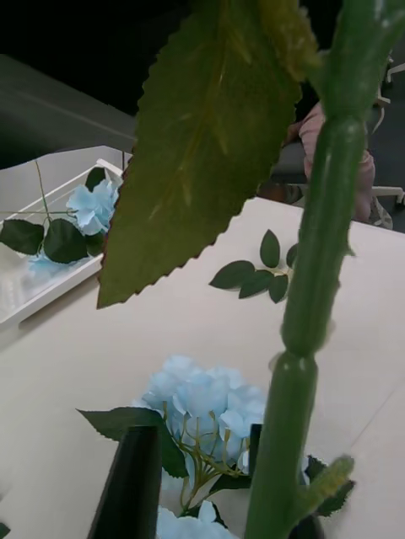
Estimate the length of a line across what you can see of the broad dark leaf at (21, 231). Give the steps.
Actual size ≈ 6.6 cm
Endpoints: (17, 251), (25, 220)
Size in the image = √((25 - 17)² + (251 - 220)²) = 32 px
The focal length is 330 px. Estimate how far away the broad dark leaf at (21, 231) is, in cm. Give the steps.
Depth = focal length · actual size / size in the image = 330 · 6.6 / 32 = 68.1 cm
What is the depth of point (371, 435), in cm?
29.0
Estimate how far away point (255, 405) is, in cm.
29.5
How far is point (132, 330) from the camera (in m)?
0.500
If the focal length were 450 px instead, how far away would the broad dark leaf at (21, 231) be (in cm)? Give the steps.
Depth = focal length · actual size / size in the image = 450 · 6.6 / 32 = 92.8 cm
